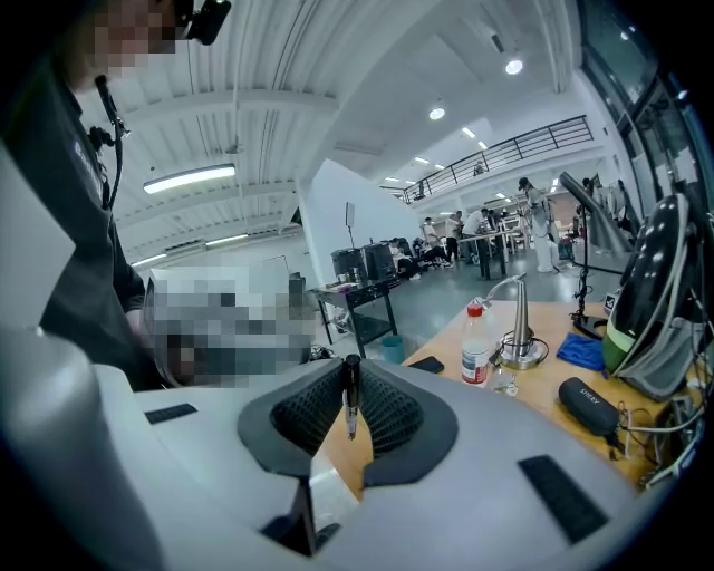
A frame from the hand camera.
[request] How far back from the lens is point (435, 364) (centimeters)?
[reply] Around 47.2 centimeters.
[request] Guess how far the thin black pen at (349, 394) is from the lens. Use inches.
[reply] 3.8 inches or so.
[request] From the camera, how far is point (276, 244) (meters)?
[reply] Roughly 4.710 meters.
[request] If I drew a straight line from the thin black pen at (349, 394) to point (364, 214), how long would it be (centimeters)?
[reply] It's about 407.4 centimeters.
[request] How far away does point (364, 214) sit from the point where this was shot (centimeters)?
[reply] About 380.6 centimeters.
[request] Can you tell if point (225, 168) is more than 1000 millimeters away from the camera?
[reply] yes
